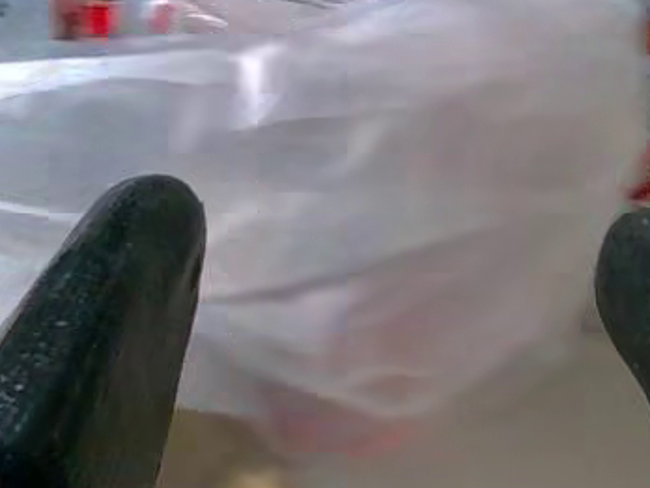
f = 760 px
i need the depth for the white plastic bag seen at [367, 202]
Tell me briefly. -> 5 in, roughly.
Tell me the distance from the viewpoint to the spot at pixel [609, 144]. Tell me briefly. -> Around 5 in.
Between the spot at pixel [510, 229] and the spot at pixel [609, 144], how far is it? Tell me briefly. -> About 1 in apart.
